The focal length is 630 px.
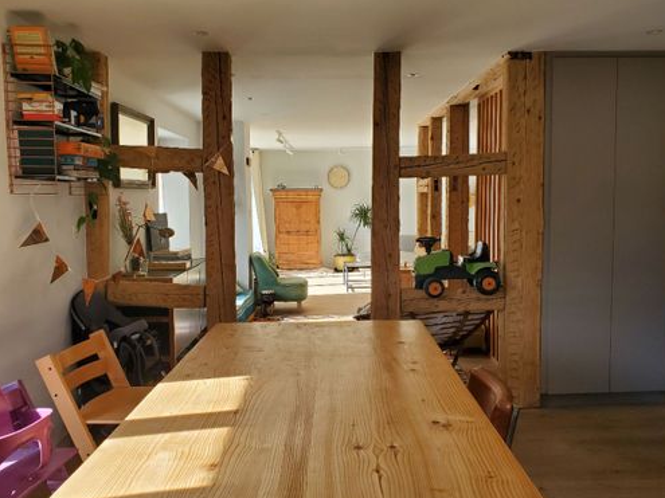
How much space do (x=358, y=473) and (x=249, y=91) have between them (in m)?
4.74

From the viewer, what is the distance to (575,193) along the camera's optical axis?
421 centimetres

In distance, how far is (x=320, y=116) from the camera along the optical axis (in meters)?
7.28

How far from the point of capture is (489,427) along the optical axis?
1.52m

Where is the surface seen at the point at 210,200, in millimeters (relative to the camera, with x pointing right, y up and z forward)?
(-787, 311, 4116)

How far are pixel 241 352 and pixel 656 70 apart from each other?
3460 millimetres

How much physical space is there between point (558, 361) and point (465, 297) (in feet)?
2.60

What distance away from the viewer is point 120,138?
178 inches

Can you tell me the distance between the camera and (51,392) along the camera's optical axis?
2048 mm

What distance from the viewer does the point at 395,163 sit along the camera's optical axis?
410 cm

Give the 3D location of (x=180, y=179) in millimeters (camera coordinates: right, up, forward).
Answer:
(-1625, 748, 6859)

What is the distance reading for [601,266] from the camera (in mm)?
4247

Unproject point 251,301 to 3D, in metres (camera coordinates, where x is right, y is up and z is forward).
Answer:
(-0.96, -0.63, 7.59)

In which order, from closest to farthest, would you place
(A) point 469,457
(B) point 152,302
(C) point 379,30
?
(A) point 469,457
(C) point 379,30
(B) point 152,302

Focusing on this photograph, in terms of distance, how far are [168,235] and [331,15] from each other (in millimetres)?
2563

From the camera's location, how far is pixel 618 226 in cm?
424

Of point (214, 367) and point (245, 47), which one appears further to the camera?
point (245, 47)

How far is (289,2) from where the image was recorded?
3.05m

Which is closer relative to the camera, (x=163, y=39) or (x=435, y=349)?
(x=435, y=349)

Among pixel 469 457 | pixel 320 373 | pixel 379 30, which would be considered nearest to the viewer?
pixel 469 457

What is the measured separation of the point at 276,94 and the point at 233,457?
4739mm

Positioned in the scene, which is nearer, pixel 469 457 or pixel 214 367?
pixel 469 457

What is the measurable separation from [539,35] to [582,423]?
95.4 inches
